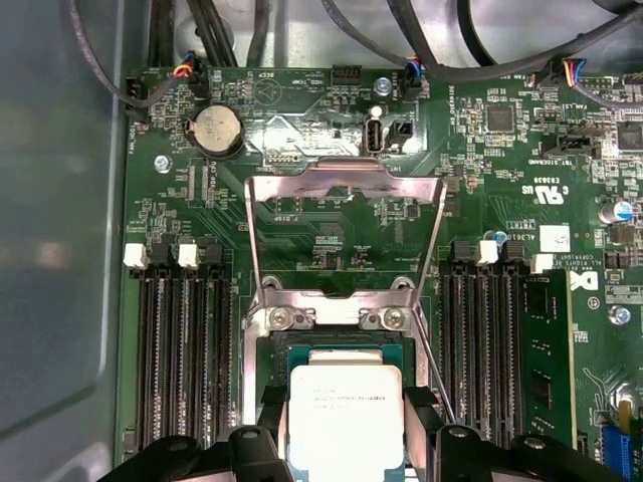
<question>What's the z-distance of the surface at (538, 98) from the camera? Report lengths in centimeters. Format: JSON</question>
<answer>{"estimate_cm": 17.5}</answer>
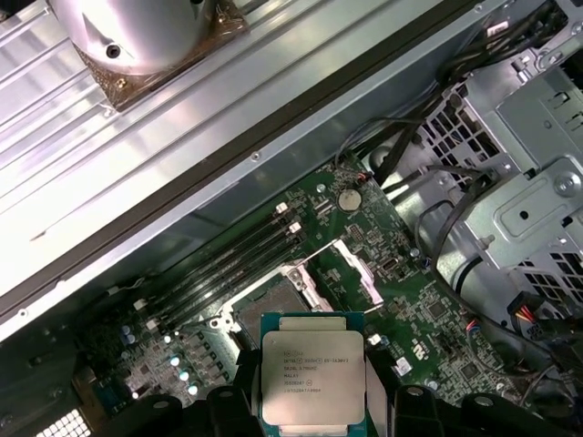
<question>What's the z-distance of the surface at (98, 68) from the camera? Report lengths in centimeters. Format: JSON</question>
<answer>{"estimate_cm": 35.8}</answer>
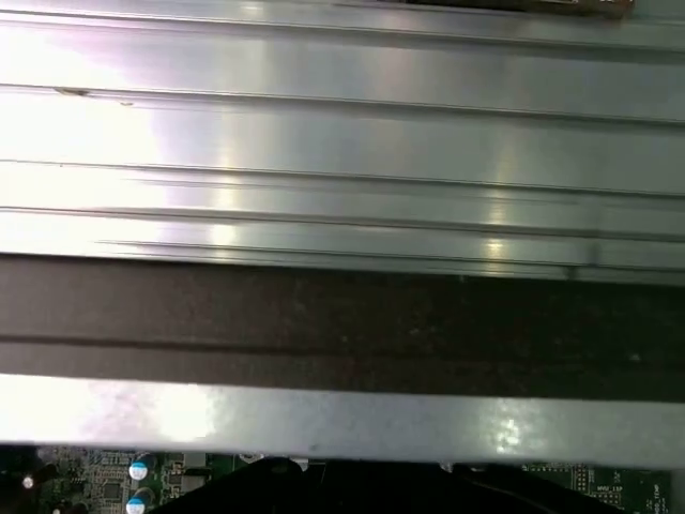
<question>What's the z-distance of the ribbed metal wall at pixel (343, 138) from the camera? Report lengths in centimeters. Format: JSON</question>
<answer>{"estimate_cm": 22.5}</answer>
